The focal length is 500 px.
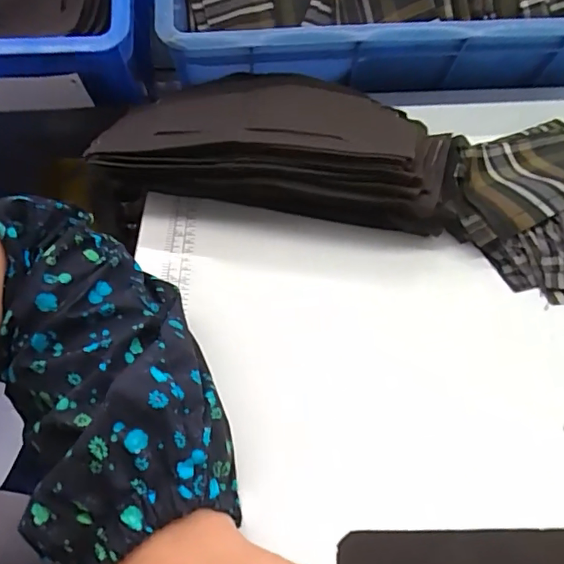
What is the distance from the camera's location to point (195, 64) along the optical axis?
523mm

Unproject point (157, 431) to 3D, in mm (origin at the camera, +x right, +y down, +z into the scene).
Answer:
(-55, 66, 219)

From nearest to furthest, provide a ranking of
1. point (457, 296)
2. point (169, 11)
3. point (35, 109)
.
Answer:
1. point (457, 296)
2. point (169, 11)
3. point (35, 109)

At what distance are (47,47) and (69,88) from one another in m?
0.042

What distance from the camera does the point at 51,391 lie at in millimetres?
254

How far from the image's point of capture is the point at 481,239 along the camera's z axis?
15.43 inches

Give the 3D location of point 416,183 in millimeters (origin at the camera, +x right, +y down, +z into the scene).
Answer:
(104, -76, 382)

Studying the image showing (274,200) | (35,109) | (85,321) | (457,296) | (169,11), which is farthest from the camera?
(35,109)

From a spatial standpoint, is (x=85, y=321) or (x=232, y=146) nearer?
(x=85, y=321)

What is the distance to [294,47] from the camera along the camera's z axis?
507 mm

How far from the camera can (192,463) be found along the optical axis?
0.727 feet

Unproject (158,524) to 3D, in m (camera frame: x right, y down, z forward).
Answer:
(-0.051, 0.100, 0.205)

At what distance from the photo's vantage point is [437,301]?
0.369m

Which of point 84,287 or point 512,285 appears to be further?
point 512,285

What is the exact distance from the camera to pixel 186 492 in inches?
8.37

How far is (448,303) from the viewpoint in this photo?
37.0 centimetres

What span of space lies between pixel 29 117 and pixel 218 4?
25.1 centimetres

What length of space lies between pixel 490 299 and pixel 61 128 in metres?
0.497

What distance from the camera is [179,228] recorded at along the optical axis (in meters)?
0.420

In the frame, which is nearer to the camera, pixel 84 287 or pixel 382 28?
pixel 84 287

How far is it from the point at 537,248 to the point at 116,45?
16.93 inches

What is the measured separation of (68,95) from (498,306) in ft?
1.544

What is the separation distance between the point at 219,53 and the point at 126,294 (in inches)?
12.90
